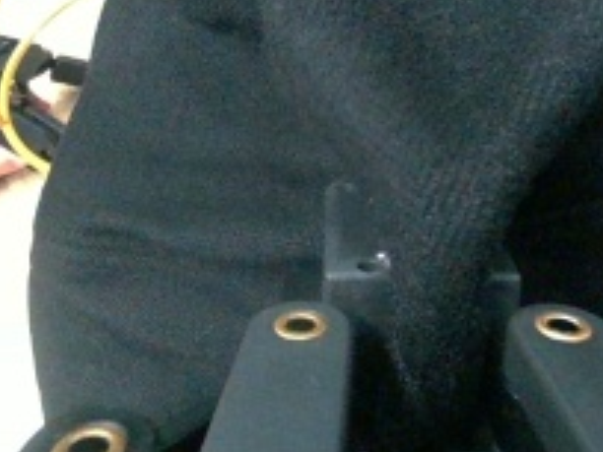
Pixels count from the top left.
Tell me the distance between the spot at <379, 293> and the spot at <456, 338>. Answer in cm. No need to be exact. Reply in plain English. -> From the spot at <379, 293> to the spot at <456, 338> it is 1cm.
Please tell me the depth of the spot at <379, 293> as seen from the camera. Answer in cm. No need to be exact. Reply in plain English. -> The spot at <379, 293> appears at a camera distance of 8cm.
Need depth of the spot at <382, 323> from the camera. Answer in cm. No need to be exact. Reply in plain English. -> In camera coordinates, the spot at <382, 323> has a depth of 8cm.
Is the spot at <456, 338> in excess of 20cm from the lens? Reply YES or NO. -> NO.
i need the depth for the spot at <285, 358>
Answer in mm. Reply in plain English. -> The z-distance from the camera to the spot at <285, 358> is 71mm.
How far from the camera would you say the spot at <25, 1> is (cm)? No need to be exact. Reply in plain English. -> The estimated depth of the spot at <25, 1> from the camera is 64cm.
